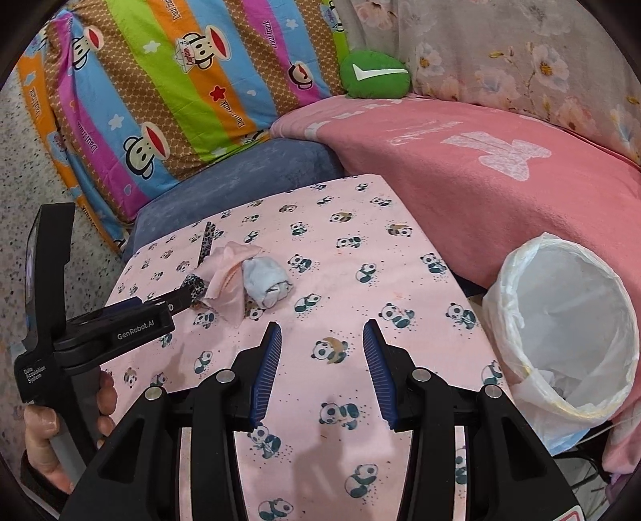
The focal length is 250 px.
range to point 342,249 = 33.8 centimetres
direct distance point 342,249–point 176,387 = 28.2 centimetres
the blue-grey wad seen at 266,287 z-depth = 26.8 centimetres
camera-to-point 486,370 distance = 17.6 centimetres
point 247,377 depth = 8.2 centimetres
